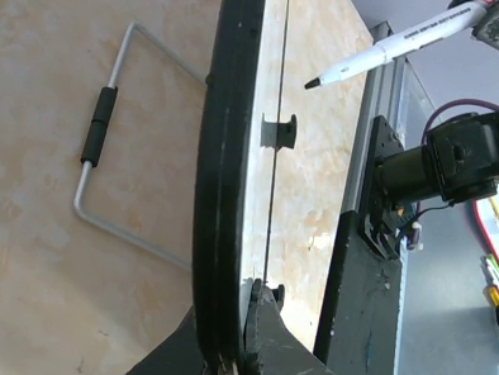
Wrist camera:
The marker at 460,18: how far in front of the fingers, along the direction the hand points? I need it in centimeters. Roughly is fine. Around 12 centimeters forward.
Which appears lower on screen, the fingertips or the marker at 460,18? The fingertips are lower in the image.
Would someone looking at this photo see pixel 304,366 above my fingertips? No.
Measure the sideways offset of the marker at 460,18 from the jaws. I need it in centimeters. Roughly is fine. Estimate: 9 centimeters to the right.
